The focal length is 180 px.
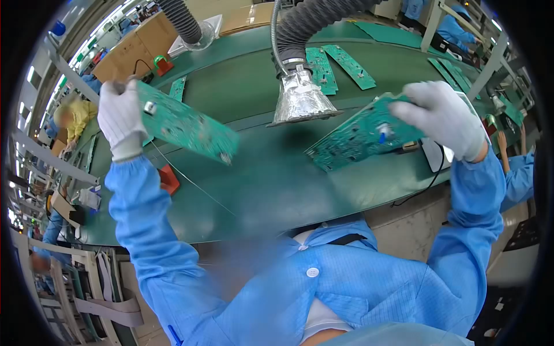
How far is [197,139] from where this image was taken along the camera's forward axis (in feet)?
1.082

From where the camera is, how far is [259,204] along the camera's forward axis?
0.478 m

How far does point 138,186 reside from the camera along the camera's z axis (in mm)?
192

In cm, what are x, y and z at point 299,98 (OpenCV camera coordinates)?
(4.3, -15.8, 31.7)

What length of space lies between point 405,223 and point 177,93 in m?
1.607

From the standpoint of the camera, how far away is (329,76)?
1.762ft

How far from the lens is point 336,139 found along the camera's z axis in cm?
31.7

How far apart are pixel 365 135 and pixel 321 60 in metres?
0.502

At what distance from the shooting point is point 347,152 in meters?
0.325

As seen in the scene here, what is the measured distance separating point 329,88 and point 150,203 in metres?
0.577

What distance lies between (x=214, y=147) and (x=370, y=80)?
0.590 meters

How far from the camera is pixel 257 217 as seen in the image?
0.479 meters

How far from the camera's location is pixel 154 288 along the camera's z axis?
19.5 cm

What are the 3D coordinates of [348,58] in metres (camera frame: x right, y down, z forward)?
(0.292, -0.502, 0.568)

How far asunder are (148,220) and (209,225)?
13.12 inches

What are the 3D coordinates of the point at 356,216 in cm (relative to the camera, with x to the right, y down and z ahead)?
(26.5, 12.3, 54.9)

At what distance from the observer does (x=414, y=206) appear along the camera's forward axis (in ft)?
3.672
